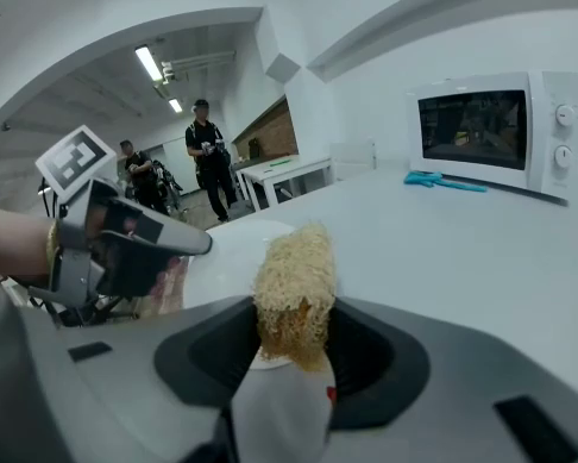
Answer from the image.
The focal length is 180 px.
What depth would a depth sensor at the camera report for the plate at (215,254)?
(A) 398 millimetres (B) 186 millimetres

B

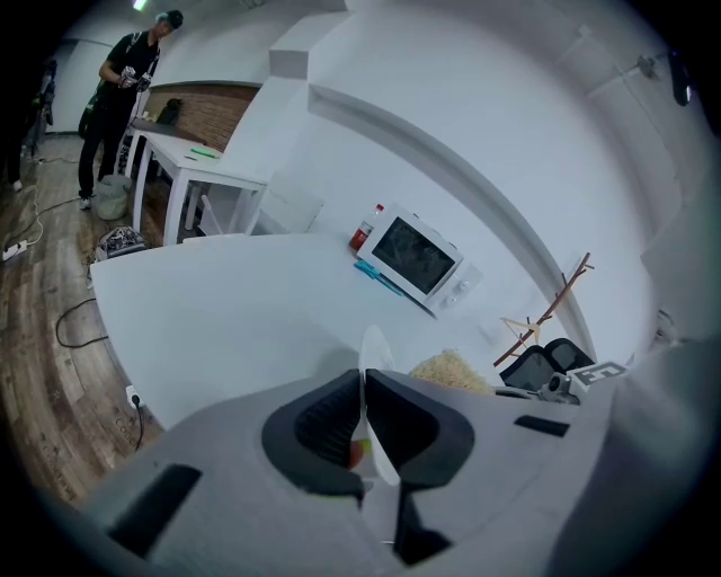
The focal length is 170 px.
What depth would a depth sensor at the camera report for the surface at (341,275)?
(A) 437 millimetres (B) 146 millimetres (C) 303 millimetres (D) 210 millimetres

A

